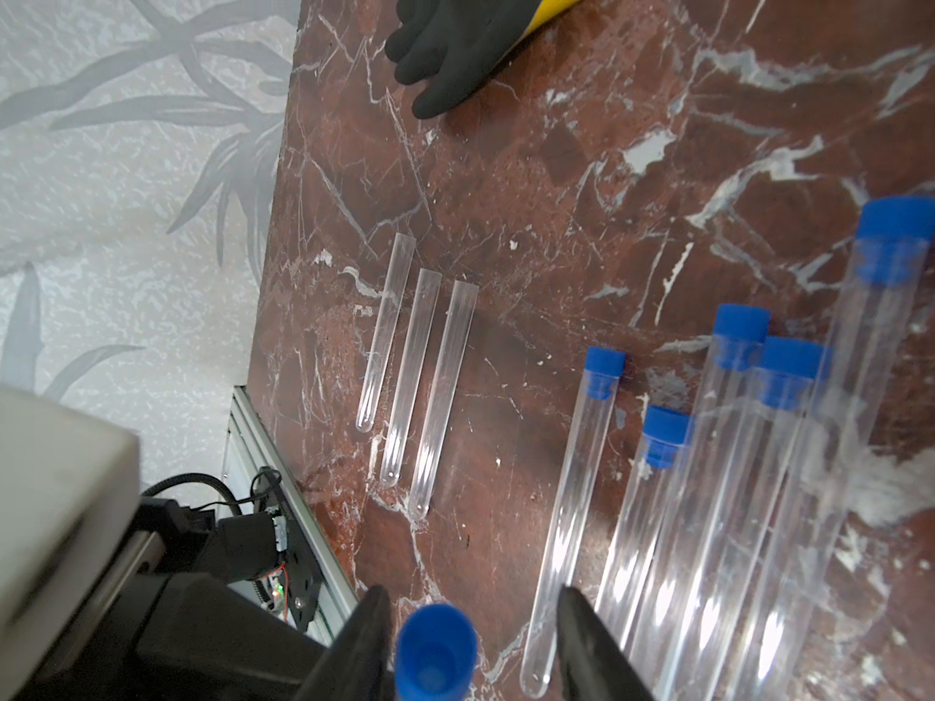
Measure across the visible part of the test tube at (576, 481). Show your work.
Actual size ~ 16.7 cm
Edges: (527, 695), (608, 349)
Apparent size = sqrt((608 - 527)**2 + (695 - 349)**2) = 355 px
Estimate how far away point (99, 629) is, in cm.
10.0
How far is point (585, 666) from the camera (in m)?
0.070
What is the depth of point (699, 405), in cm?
15.3
